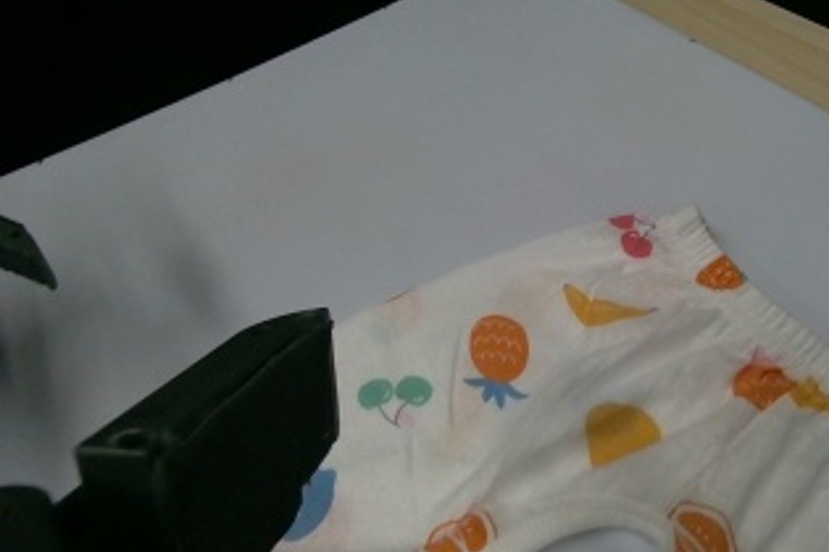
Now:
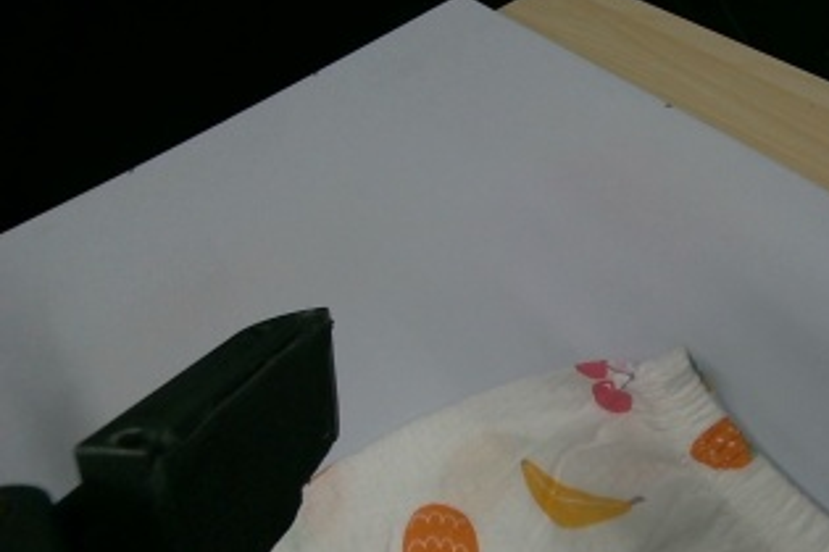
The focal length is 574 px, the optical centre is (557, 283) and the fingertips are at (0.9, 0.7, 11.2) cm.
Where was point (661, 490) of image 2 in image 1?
[672, 303]
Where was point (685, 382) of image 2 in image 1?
[694, 229]
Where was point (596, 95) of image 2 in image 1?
[629, 30]
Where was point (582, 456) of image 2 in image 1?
[612, 281]
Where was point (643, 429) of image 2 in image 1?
[659, 264]
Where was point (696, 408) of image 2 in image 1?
[701, 249]
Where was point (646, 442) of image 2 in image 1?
[661, 273]
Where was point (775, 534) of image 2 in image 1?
[756, 331]
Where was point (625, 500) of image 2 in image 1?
[643, 309]
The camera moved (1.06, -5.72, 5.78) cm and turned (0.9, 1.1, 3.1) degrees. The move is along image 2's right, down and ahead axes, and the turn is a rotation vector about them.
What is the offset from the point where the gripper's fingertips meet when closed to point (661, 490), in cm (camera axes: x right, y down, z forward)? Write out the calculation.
In image 1: (672, 303)
Lens distortion: small
With the camera's turn undone = (672, 303) rotated by (-0.9, -1.1, -3.1) degrees = (662, 306)
Shift in y = 306 − 490 = -184 px
Pixels from centre = 306 − 283 = 23 px
Depth = (focal length × move down − pixels from centre × move ahead) ÷ shift = (574 × (-5.72) − 23 × 5.78) ÷ (-184) = (-3283.28 − 132.94) ÷ (-184) = -3416.22 ÷ (-184) = 18.6 cm
Right of the camera = (x − centre x) × depth ÷ focal length = (661 − 557) × 18.6 ÷ 574 = 3.4 cm
Down from the camera = (y − centre y) × depth ÷ focal length = (490 − 283) × 18.6 ÷ 574 = 6.7 cm
From the fingertips = (right, down, depth) − fingertips = (3.4, 6.7, 18.6) − (0.9, 0.7, 11.2) = (2.5, 6.0, 7.4) cm
Between the fingers? no
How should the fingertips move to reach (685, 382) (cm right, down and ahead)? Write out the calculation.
In image 1: (694, 229)
Lens distortion: small
With the camera's turn undone = (694, 229) rotated by (-0.9, -1.1, -3.1) degrees = (679, 231)
Shift in y = 231 − 382 = -151 px
Pixels from centre = 231 − 283 = -52 px
Depth = (focal length × move down − pixels from centre × move ahead) ÷ shift = (574 × (-5.72) − (-52) × 5.78) ÷ (-151) = (-3283.28 − (-300.56)) ÷ (-151) = -2982.72 ÷ (-151) = 19.8 cm
Right of the camera = (x − centre x) × depth ÷ focal length = (685 − 557) × 19.8 ÷ 574 = 4.4 cm
Down from the camera = (y − centre y) × depth ÷ focal length = (382 − 283) × 19.8 ÷ 574 = 3.4 cm
From the fingertips = (right, down, depth) − fingertips = (4.4, 3.4, 19.8) − (0.9, 0.7, 11.2) = (3.5, 2.7, 8.6) cm
Between the fingers? no
